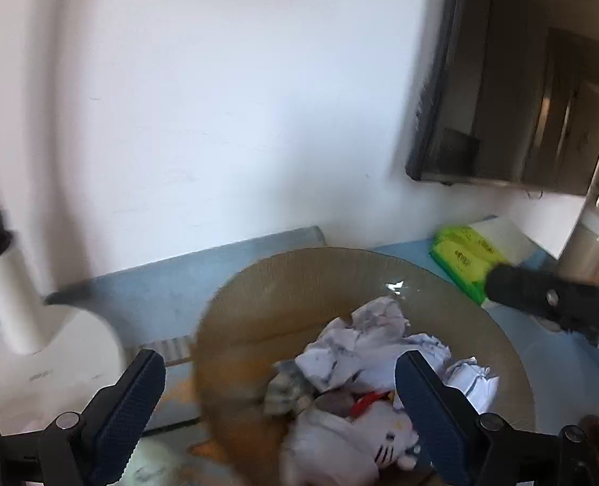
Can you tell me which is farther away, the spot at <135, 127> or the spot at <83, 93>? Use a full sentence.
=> Comparing the spot at <83, 93> and the spot at <135, 127>, the more distant object is the spot at <135, 127>.
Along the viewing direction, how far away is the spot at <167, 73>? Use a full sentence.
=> From the lens, the spot at <167, 73> is about 23 centimeters away.
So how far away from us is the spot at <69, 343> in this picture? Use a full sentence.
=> The camera depth at the spot at <69, 343> is 22 centimeters.
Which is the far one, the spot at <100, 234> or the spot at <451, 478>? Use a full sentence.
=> Of the spot at <100, 234> and the spot at <451, 478>, the more remote from the camera is the spot at <100, 234>.
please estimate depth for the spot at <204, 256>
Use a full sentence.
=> The spot at <204, 256> lies at roughly 34 centimeters from the camera.
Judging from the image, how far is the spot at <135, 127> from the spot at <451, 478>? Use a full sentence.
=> Measured point to point, the spot at <135, 127> and the spot at <451, 478> are 30 centimeters apart.
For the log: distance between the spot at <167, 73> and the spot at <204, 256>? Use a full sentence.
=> The straight-line distance between the spot at <167, 73> and the spot at <204, 256> is 19 centimeters.
